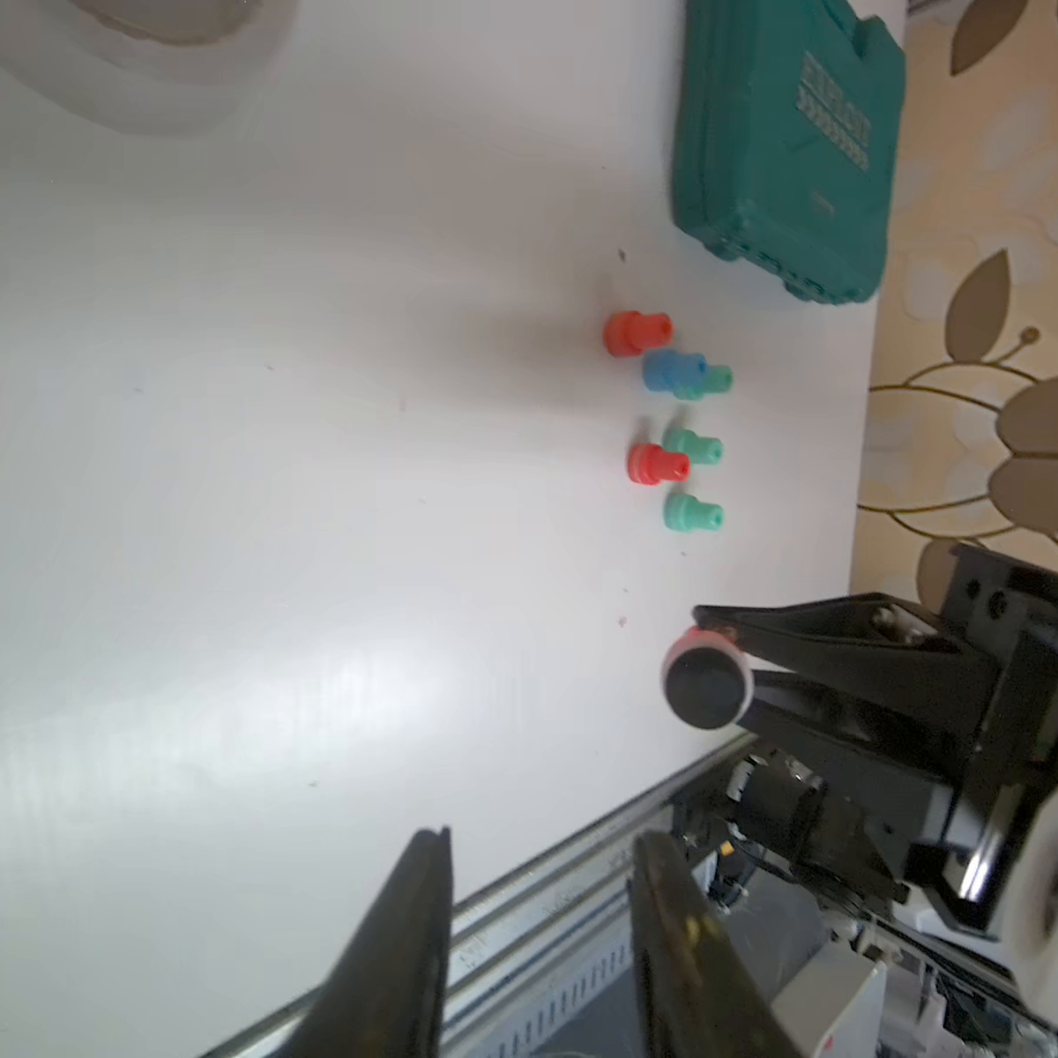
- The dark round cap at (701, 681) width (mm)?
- about 24 mm
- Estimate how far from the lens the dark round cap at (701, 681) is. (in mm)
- about 181 mm
